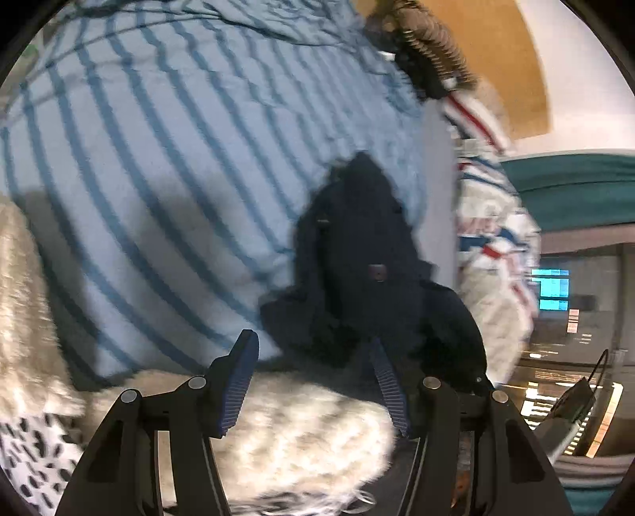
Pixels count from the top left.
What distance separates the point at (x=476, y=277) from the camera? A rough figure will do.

Roughly 56 cm

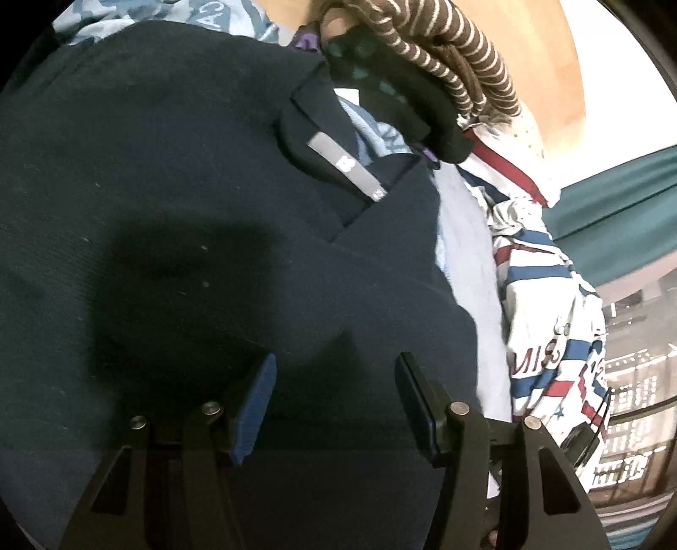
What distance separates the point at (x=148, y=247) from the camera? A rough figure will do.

Roughly 10 cm

